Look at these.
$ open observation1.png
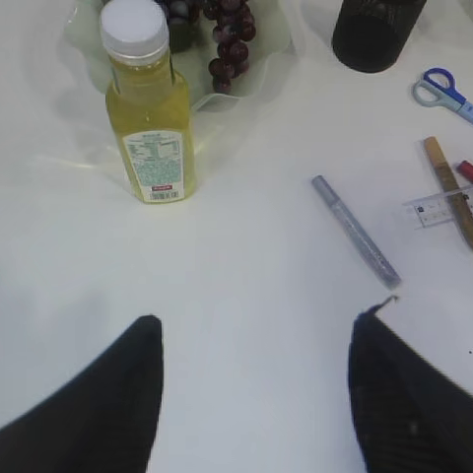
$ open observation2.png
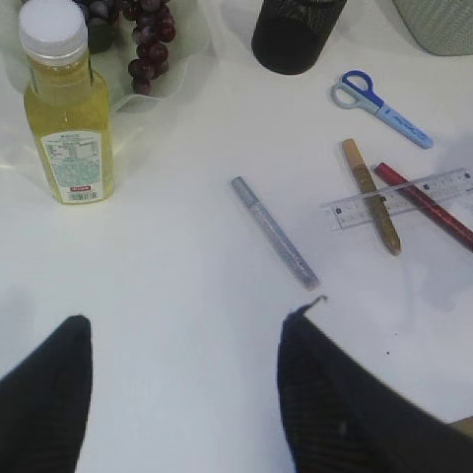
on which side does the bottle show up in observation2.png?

Left.

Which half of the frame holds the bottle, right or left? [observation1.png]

Left.

